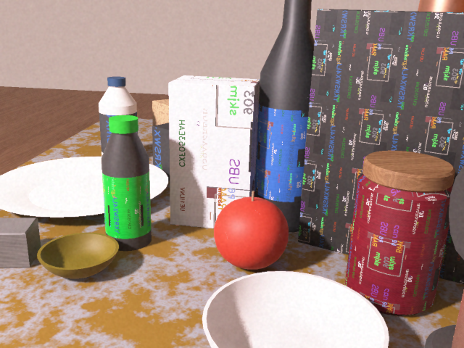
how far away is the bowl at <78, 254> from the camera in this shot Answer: ~499 mm
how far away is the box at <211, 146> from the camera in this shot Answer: ~546 mm
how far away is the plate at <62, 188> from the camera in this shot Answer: ~683 mm
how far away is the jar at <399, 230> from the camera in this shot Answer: ~390 mm
